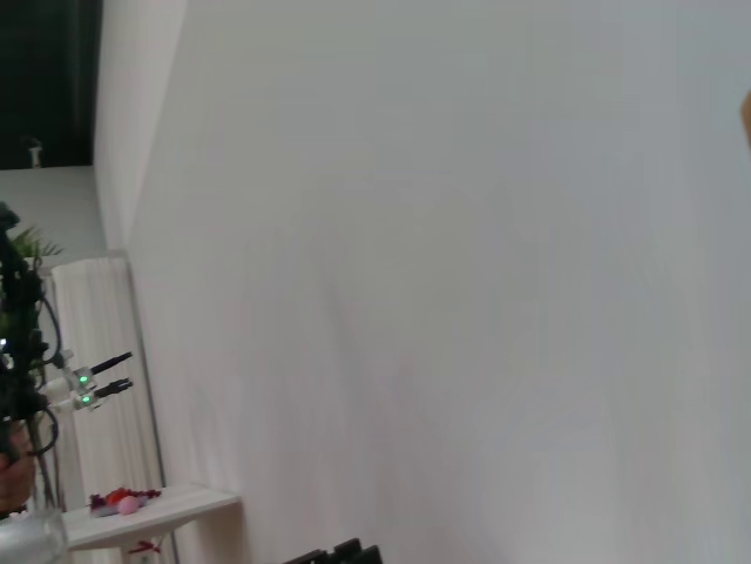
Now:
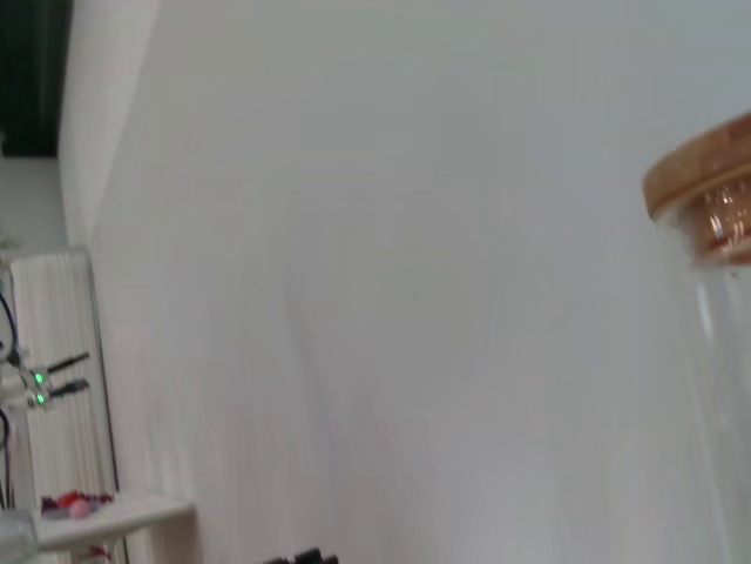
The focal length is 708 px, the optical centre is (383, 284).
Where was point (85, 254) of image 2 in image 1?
[124, 257]
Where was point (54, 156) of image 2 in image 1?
[90, 164]
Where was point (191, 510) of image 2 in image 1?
[237, 502]
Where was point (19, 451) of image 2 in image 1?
[67, 451]
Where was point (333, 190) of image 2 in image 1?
[366, 170]
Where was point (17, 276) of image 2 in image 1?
[58, 281]
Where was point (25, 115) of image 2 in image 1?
[60, 124]
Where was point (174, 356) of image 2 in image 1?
[213, 351]
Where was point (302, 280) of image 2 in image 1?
[337, 264]
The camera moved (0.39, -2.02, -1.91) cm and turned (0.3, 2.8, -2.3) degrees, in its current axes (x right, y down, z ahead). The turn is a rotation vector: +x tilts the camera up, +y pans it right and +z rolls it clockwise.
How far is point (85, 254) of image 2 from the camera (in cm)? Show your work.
Match in image 1: (124, 257)
Lens distortion: small
Corrected for the turn = (124, 257) rotated by (-0.3, -2.8, 2.3) degrees = (85, 249)
Shift in y = 249 - 254 = -5 px, too small to triangulate
Depth ~ 297.6 cm
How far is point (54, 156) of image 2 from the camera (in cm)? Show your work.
Match in image 1: (90, 164)
Lens distortion: small
Corrected for the turn = (90, 164) rotated by (-0.3, -2.8, 2.3) degrees = (54, 153)
Shift in y = 153 - 156 = -3 px, too small to triangulate
Depth ~ 394.1 cm
